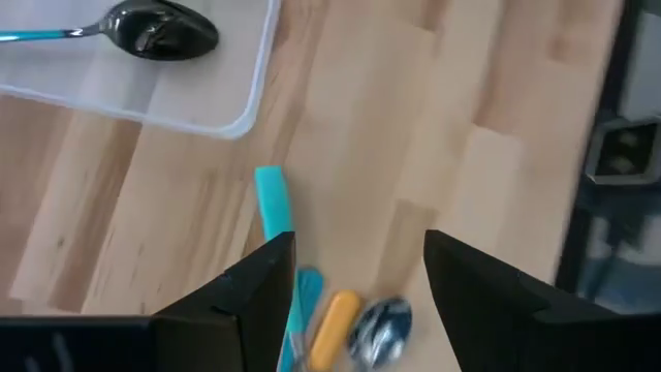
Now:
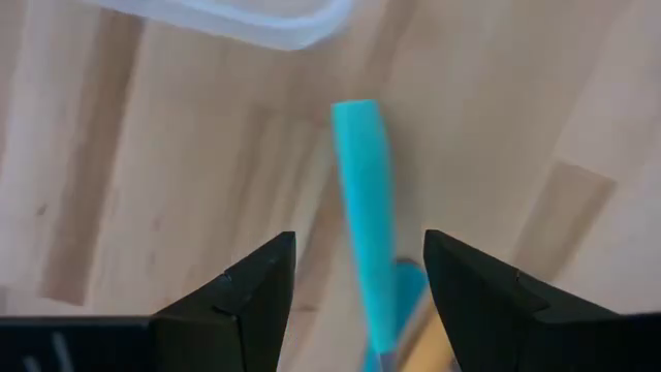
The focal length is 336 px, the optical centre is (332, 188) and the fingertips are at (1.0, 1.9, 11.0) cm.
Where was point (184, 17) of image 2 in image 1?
[166, 123]
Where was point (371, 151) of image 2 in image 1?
[277, 198]
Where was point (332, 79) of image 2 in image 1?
[254, 157]
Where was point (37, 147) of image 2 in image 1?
[65, 200]
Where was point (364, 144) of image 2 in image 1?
[273, 191]
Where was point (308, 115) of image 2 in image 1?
[239, 179]
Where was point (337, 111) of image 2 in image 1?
[256, 172]
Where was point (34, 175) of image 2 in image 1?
[60, 218]
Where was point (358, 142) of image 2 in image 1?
[270, 190]
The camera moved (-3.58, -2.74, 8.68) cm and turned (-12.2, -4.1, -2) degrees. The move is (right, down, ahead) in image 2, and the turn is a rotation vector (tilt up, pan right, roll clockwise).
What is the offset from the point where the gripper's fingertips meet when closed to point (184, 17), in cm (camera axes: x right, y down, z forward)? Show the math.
Same point in image 1: (166, 123)
Lens distortion: small
Without the rotation = (166, 123) rotated by (12.2, 4.1, 2) degrees = (189, 42)
Disparity in y = 42 - 17 = 25 px
Pixels from centre = 42 - 188 = -146 px
Depth = (focal length · move down - pixels from centre · move ahead) / disparity = (336 · (-2.74) - (-146) · 8.68) / 25 = (-920.64 - (-1267.28)) / 25 = 346.64 / 25 = 13.9 cm
Right of the camera ≈ -6.3 cm
Down from the camera ≈ -7.1 cm
From the fingertips = (right, down, depth) - fingertips = (-6.3, -7.1, 13.9) - (1.0, 1.9, 11.0) = (-7.3, -9.0, 2.9) cm
Between the fingers? no
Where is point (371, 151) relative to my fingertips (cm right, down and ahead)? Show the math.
Same point in image 1: (277, 198)
Lens distortion: small
Without the rotation = (277, 198) rotated by (12.2, 4.1, 2) degrees = (302, 124)
Disparity in x = 302 - 371 = -69 px
Pixels from centre = 302 - 332 = -30 px
Depth = (focal length · move right - pixels from centre · move ahead) / disparity = (336 · (-3.58) - (-30) · 8.68) / (-69) = (-1202.88 - (-260.4)) / (-69) = -942.48 / (-69) = 13.7 cm
Right of the camera = (x - centre x) · depth / focal length = (371 - 332) · 13.7 / 336 = 1.6 cm
Down from the camera = (y - centre y) · depth / focal length = (151 - 188) · 13.7 / 336 = -1.5 cm
From the fingertips = (right, down, depth) - fingertips = (1.6, -1.5, 13.7) - (1.0, 1.9, 11.0) = (0.6, -3.4, 2.7) cm
Between the fingers? no
